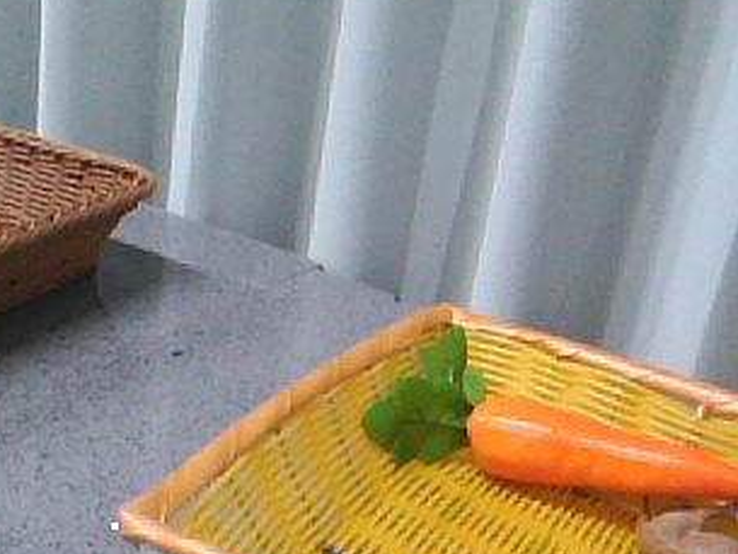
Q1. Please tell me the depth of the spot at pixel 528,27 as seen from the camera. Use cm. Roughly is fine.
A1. 77 centimetres

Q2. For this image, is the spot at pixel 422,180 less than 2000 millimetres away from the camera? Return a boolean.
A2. true

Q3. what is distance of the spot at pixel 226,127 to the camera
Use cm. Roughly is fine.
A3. 90 centimetres

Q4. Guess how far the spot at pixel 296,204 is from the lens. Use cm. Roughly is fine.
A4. 93 centimetres

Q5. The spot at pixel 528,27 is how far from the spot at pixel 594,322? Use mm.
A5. 209 millimetres

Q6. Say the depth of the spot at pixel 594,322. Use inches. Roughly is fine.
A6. 33 inches

